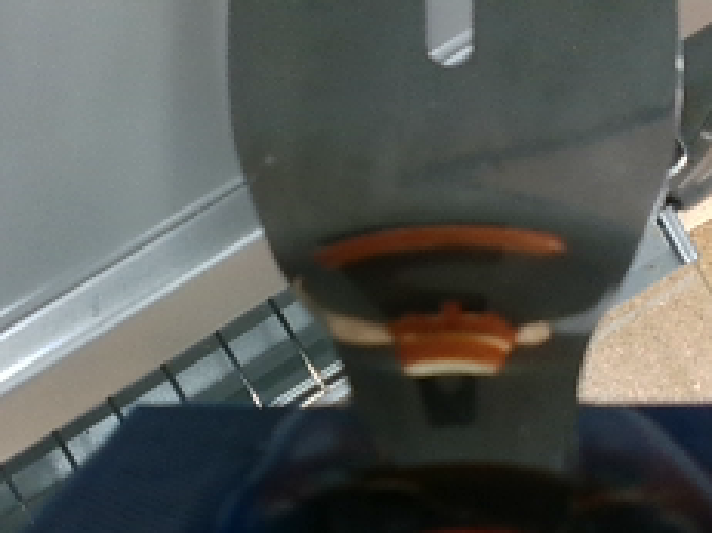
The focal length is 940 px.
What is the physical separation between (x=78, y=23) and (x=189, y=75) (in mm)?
21

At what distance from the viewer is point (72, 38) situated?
165mm

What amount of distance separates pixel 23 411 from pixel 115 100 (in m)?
0.058

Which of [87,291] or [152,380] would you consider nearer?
[87,291]

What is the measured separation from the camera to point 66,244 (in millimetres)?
160

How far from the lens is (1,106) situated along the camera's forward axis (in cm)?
16.3

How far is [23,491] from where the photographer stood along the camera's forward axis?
0.889 feet

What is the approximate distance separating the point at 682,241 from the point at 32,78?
244mm

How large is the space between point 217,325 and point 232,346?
10.1cm

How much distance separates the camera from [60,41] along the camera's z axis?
0.540 feet

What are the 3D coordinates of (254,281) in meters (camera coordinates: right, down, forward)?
(-0.019, 0.003, 0.172)

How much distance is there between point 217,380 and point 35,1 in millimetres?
135

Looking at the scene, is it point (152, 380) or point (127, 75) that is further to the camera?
point (152, 380)

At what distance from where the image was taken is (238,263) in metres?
0.165

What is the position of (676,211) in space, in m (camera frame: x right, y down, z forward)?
(0.114, -0.020, 0.338)

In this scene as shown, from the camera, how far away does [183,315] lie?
6.64 inches

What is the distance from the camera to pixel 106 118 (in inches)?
6.40

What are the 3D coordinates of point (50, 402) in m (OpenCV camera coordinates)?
(-0.055, 0.025, 0.171)

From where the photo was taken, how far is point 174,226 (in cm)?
16.1

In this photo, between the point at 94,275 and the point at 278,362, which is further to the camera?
the point at 278,362

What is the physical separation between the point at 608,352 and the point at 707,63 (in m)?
0.180
